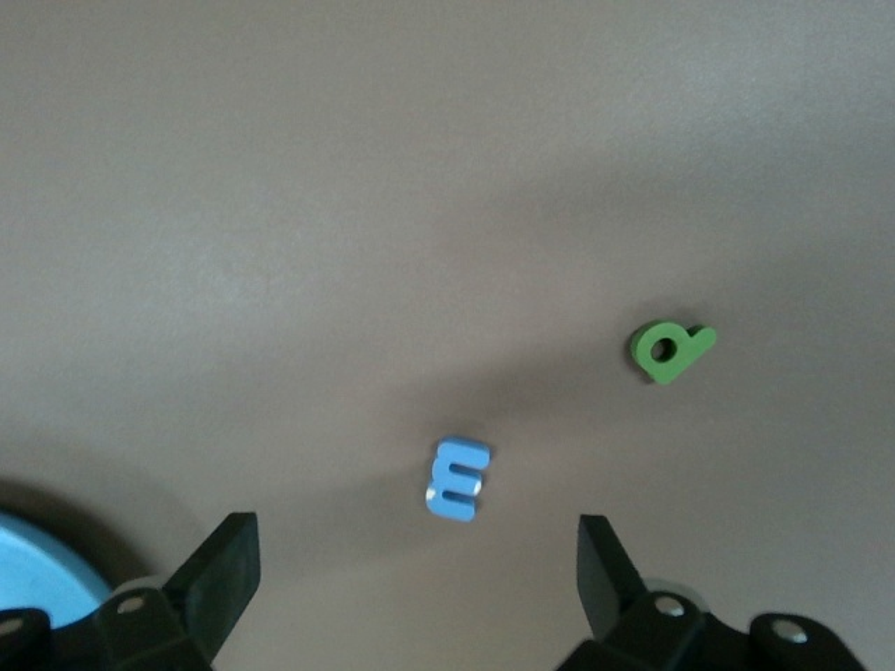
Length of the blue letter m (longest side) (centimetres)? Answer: about 3.8 centimeters
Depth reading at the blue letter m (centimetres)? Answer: about 24.8 centimeters
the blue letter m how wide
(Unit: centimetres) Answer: about 2.4 centimeters
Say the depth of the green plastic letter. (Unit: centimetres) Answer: about 23.9 centimeters
